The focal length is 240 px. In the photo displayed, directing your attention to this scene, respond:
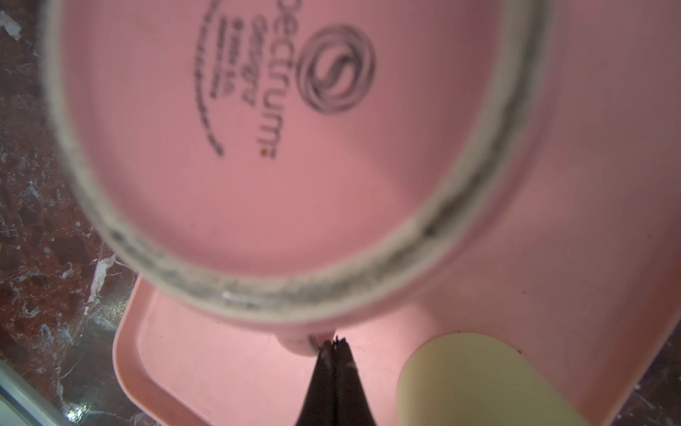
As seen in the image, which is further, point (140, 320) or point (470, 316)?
point (140, 320)

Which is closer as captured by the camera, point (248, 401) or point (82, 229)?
point (248, 401)

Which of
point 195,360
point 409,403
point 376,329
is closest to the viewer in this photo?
point 409,403

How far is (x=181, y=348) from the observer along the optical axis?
17.2 cm

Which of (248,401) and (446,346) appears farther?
(248,401)

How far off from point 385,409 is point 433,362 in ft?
0.158

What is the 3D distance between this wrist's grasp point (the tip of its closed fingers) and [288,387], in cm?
9.0

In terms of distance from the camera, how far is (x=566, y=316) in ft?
0.428

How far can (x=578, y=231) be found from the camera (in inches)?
5.05

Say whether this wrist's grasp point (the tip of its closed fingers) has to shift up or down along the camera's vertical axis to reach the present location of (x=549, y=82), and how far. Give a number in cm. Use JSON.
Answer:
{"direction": "up", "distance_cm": 11.7}

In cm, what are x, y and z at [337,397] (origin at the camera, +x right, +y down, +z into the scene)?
(0.2, 4.8, 6.7)

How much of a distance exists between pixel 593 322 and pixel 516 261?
1.89 inches

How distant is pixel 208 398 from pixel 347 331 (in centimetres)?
11.2

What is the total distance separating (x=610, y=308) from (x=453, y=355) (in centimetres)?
8.7

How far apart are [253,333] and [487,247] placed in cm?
15.5

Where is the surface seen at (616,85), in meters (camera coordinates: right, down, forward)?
(0.147, -0.062, 0.124)

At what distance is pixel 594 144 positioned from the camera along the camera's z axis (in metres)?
0.126

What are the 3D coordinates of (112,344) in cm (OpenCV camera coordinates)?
(-17.1, 9.5, 18.6)

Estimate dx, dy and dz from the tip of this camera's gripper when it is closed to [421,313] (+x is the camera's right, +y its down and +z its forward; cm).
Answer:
(5.5, 0.5, 4.9)

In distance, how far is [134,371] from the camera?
0.175 metres

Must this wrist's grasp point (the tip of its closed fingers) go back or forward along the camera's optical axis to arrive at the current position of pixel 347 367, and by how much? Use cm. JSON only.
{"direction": "back", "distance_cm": 1.8}

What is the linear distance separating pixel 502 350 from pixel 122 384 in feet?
0.809

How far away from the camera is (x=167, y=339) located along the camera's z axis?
174 mm

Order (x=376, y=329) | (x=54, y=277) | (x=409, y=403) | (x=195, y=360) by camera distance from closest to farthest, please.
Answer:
1. (x=409, y=403)
2. (x=376, y=329)
3. (x=195, y=360)
4. (x=54, y=277)

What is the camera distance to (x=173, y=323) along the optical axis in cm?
17.3

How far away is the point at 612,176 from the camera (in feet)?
0.410

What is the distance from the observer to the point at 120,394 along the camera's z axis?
18.6 cm
